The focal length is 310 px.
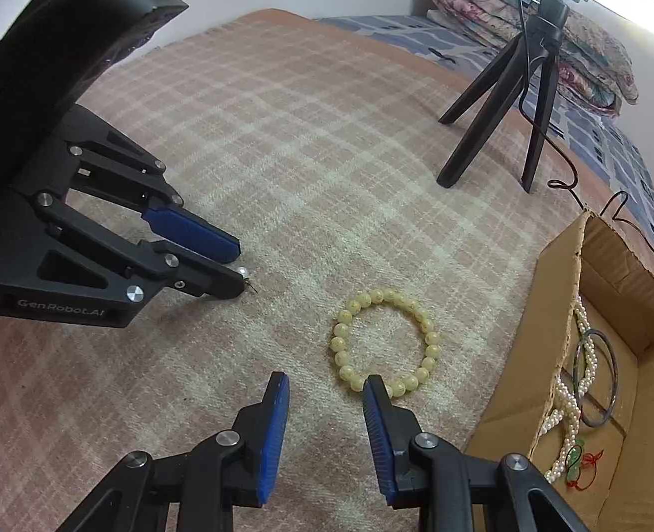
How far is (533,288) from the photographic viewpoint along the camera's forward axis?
0.18 meters

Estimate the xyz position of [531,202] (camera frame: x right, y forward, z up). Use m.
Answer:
(0.199, 0.250, 0.068)

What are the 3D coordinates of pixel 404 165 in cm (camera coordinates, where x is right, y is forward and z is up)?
(6.3, 23.9, 8.4)

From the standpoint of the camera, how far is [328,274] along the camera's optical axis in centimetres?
17.5

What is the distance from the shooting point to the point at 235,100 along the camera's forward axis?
0.27 metres

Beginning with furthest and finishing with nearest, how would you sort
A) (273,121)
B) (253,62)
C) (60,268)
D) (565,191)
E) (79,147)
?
(253,62)
(565,191)
(273,121)
(79,147)
(60,268)

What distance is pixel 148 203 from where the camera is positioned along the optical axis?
132 mm

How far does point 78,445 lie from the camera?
4.15 inches

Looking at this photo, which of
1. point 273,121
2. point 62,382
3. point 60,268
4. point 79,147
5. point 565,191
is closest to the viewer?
point 60,268

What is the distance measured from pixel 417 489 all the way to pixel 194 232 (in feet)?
0.48

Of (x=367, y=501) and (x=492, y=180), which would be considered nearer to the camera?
(x=367, y=501)

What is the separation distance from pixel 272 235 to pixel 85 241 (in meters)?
0.11

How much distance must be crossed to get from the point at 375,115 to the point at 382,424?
28.0 cm

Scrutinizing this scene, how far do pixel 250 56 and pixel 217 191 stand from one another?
26.9 centimetres

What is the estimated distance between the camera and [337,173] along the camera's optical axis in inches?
8.68

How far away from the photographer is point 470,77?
0.45 meters

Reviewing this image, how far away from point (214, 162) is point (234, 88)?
131 mm

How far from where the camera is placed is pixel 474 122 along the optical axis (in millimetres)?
212

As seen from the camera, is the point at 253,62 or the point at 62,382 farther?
the point at 253,62

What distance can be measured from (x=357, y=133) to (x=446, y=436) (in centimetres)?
23.9

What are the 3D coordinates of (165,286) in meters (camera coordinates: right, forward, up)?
(-0.067, 0.115, -0.007)

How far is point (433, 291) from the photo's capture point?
0.584ft
